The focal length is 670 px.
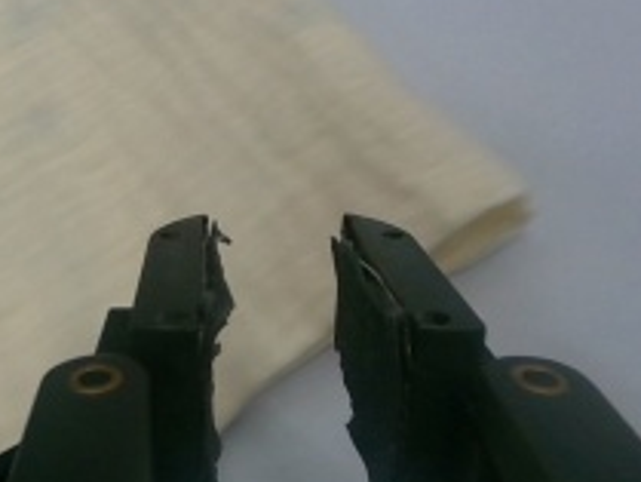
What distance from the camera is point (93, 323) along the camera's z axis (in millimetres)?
165

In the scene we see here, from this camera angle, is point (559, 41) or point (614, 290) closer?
point (614, 290)

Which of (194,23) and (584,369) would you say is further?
(194,23)

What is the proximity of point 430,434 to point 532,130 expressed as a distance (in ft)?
0.47

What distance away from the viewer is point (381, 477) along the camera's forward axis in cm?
8.1

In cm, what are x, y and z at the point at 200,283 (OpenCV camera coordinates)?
(-1.5, 0.5, 8.3)

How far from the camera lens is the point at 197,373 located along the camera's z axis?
0.241ft

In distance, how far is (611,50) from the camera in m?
0.22

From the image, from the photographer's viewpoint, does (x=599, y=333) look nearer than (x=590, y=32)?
Yes

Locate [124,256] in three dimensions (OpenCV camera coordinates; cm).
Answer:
(-5.3, 0.4, 17.5)

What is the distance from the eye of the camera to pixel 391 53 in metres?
0.21

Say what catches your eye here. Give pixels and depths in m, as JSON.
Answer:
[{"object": "cloth", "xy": [96, 124], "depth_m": 0.198}]

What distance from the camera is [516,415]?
0.07 m

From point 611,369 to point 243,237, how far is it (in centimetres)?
9.3

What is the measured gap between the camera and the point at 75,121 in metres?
0.20

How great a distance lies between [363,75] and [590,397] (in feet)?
0.51

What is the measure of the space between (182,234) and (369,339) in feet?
0.10

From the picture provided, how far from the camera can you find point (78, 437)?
2.31 inches
